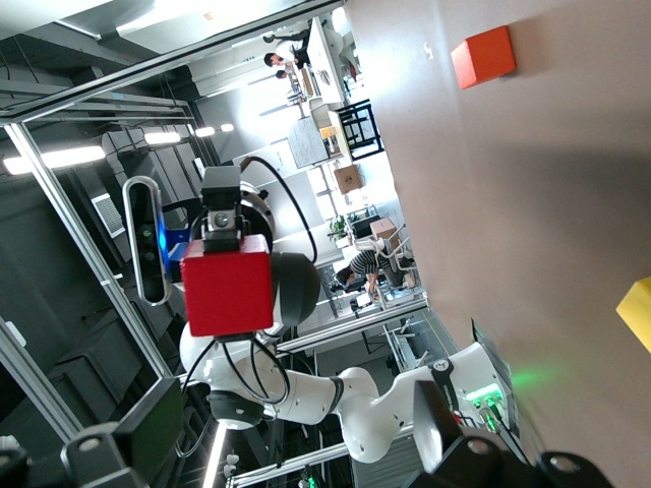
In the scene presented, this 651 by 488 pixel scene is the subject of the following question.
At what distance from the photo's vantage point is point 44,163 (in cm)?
143.3

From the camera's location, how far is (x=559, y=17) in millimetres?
353

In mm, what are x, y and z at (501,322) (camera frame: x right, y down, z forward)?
(347, 154, 782)

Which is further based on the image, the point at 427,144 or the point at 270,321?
the point at 427,144

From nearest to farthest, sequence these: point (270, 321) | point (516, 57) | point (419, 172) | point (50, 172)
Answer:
1. point (270, 321)
2. point (516, 57)
3. point (419, 172)
4. point (50, 172)

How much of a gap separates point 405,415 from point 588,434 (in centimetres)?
40.8

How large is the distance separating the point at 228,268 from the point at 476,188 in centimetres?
50.8

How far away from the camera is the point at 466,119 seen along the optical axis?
0.630m

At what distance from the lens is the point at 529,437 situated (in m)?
0.850

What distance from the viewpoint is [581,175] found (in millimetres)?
394

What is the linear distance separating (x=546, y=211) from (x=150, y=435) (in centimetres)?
49.5

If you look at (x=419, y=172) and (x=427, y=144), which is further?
(x=419, y=172)

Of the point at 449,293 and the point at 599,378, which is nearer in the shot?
the point at 599,378

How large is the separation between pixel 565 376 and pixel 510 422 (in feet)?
1.301

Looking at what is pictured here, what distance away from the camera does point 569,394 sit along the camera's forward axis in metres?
0.585

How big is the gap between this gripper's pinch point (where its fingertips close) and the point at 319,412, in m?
0.915

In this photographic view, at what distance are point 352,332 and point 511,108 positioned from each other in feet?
4.191

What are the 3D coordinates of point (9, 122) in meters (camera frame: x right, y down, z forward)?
(-1.088, -0.422, 1.334)

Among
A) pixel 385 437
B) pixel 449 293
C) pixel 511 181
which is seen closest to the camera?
pixel 511 181

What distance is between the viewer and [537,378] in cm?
68.8

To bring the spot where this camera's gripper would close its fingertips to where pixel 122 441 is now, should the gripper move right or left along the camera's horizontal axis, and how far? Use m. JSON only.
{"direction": "left", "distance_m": 0.048}

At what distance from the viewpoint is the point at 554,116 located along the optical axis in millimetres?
406

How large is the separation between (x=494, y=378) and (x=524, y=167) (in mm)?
584

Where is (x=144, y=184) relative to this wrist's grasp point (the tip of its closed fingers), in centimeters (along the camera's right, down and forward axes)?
(-15.8, -11.6, 19.7)

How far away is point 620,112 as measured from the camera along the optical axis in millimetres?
320

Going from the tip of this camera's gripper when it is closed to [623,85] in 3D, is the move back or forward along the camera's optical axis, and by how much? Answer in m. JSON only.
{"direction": "forward", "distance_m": 0.147}

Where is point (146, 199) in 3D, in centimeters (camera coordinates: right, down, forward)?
(-17.0, -4.3, 36.8)
